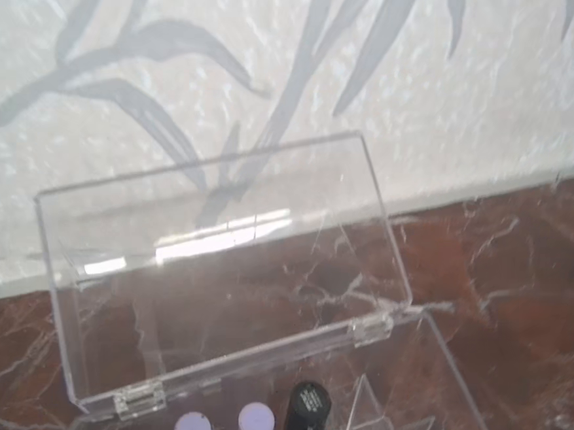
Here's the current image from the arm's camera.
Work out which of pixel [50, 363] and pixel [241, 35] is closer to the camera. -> Pixel [50, 363]
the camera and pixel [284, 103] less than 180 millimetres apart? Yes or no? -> No
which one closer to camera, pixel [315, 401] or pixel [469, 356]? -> Pixel [315, 401]
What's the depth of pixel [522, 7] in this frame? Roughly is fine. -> Around 436 millimetres
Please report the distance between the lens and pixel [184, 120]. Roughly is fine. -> Around 369 millimetres
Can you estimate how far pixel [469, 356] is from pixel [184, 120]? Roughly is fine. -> Around 282 millimetres
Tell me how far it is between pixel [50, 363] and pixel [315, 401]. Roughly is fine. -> Around 208 millimetres
